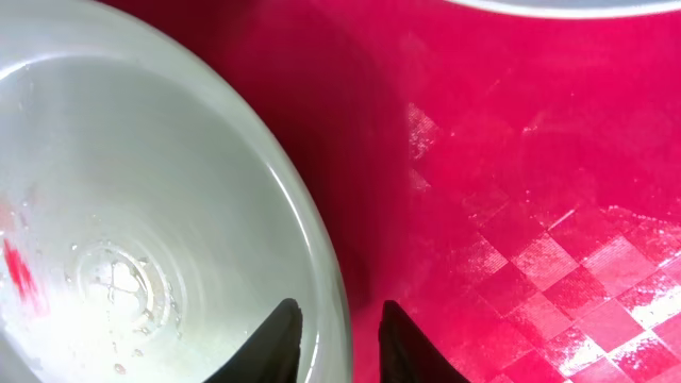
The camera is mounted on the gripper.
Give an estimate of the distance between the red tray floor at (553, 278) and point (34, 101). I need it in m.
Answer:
A string stretched from the red tray floor at (553, 278) to point (34, 101) would measure 0.170 metres.
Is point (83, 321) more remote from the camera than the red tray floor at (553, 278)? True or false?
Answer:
True.
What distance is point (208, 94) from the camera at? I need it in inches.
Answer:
From where the picture was taken, point (208, 94) is about 3.9 inches away.
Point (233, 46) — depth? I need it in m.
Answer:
The camera sees point (233, 46) at a depth of 0.103 metres.
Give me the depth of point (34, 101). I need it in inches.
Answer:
Measured from the camera, point (34, 101) is 4.5 inches away.
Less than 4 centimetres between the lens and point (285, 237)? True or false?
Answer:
False.
